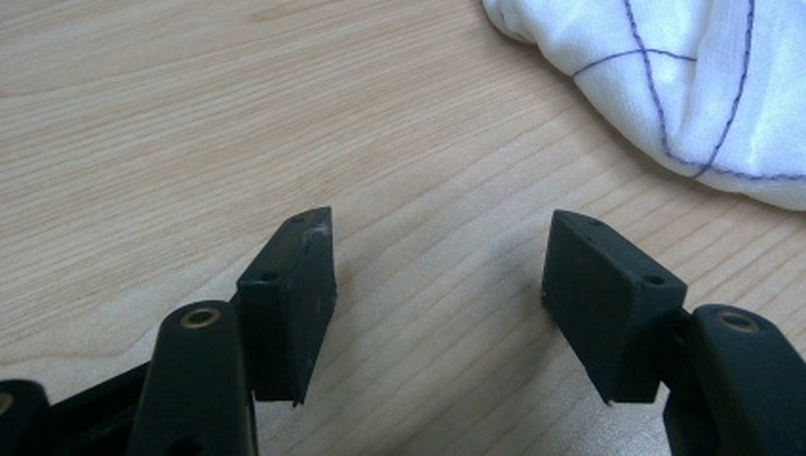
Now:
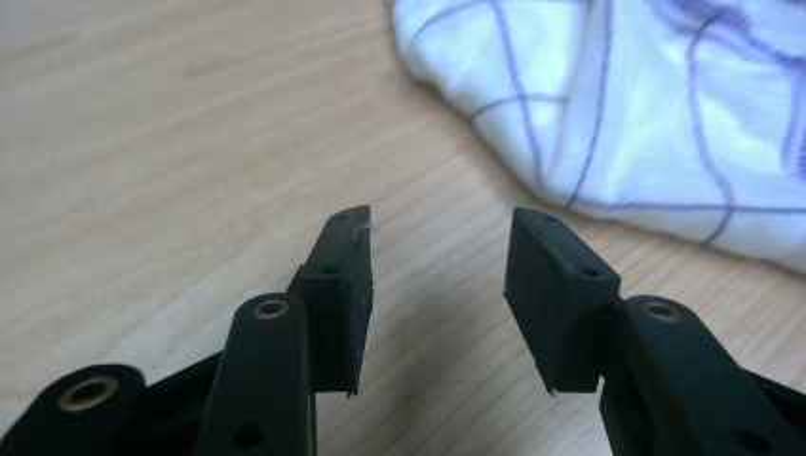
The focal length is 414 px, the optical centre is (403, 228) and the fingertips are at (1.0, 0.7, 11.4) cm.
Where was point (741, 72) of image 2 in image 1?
out of view
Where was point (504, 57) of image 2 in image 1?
[621, 5]
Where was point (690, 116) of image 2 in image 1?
out of view
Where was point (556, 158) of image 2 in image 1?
[685, 120]
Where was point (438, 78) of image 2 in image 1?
[537, 29]
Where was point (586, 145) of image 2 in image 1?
[728, 104]
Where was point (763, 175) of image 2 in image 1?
out of view
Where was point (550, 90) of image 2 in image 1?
[673, 45]
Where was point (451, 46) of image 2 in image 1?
out of view
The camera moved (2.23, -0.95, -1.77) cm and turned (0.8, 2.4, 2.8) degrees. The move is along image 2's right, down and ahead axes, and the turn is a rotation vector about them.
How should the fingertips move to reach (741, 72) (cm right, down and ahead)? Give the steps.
Same point in image 1: out of view, so can't triangulate
Depth by eye ~ 15.3 cm
Right of the camera = (x - centre x) * depth / focal length = (741 - 403) * 15.3 / 414 = 12.5 cm
Down from the camera = (y - centre y) * depth / focal length = (72 - 228) * 15.3 / 414 = -5.8 cm
Offset = (right, down, depth) - fingertips = (12.5, -5.8, 15.3) - (1.0, 0.7, 11.4) = (11.5, -6.5, 3.9) cm
Between the fingers? no
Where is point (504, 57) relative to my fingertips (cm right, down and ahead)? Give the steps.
Same point in image 1: (621, 5)
Lens distortion: small
Without the rotation = (621, 5) rotated by (-0.8, -2.4, -2.8) degrees = (587, 7)
Shift in x = 587 - 504 = 83 px
Pixels from centre = 587 - 403 = 184 px
Depth = (focal length * move right - pixels from centre * move ahead) / shift = (414 * 2.23 - 184 * (-1.77)) / 83 = (923.22 - (-325.68)) / 83 = 1248.9 / 83 = 15.0 cm
Right of the camera = (x - centre x) * depth / focal length = (504 - 403) * 15.0 / 414 = 3.7 cm
Down from the camera = (y - centre y) * depth / focal length = (57 - 228) * 15.0 / 414 = -6.2 cm
Offset = (right, down, depth) - fingertips = (3.7, -6.2, 15.0) - (1.0, 0.7, 11.4) = (2.7, -6.9, 3.6) cm
Between the fingers? no
